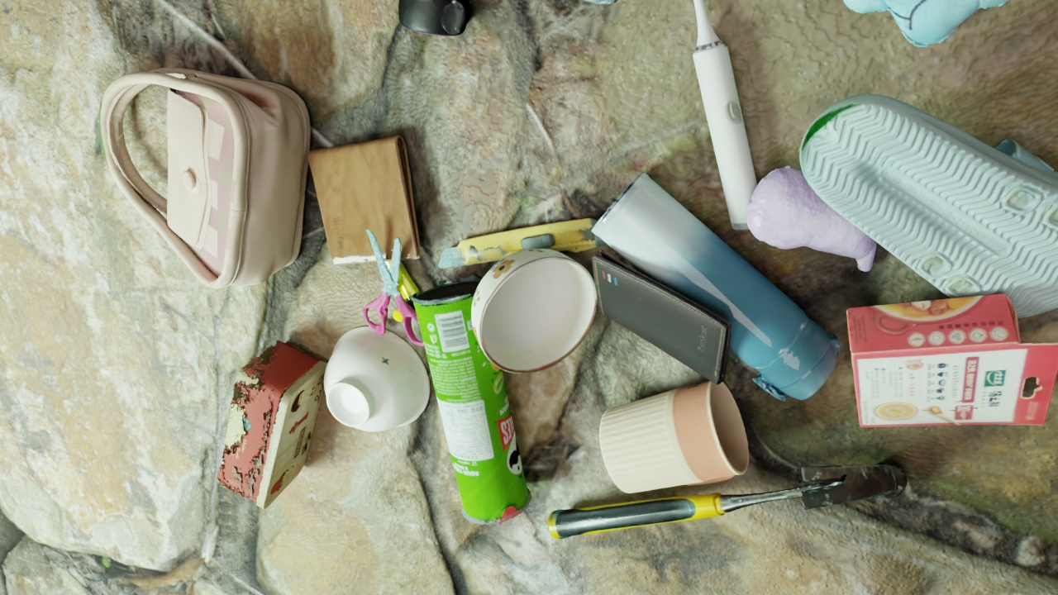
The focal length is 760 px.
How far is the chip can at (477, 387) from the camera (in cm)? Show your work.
Edges: (444, 285), (502, 521)
Physical size across the view ≈ 23.4 cm
Apparent size = √((502 - 444)² + (521 - 285)²) = 243 px
Distance = focal length × physical size / apparent size = 760 × 23.4 / 243 = 73.2 cm
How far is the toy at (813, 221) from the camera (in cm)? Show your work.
Edges: (747, 208), (876, 243)
Physical size across the view ≈ 10.1 cm
Apparent size = √((876 - 747)² + (243 - 208)²) = 134 px
Distance = focal length × physical size / apparent size = 760 × 10.1 / 134 = 57.3 cm
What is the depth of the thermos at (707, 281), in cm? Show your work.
Edges: (615, 200), (823, 384)
Physical size across the view ≈ 22.3 cm
Apparent size = √((823 - 615)² + (384 - 200)²) = 278 px
Distance = focal length × physical size / apparent size = 760 × 22.3 / 278 = 61.0 cm
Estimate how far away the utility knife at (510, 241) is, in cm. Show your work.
Edges: (441, 254), (595, 235)
Physical size across the view ≈ 14.1 cm
Apparent size = √((595 - 441)² + (254 - 235)²) = 155 px
Distance = focal length × physical size / apparent size = 760 × 14.1 / 155 = 69.1 cm
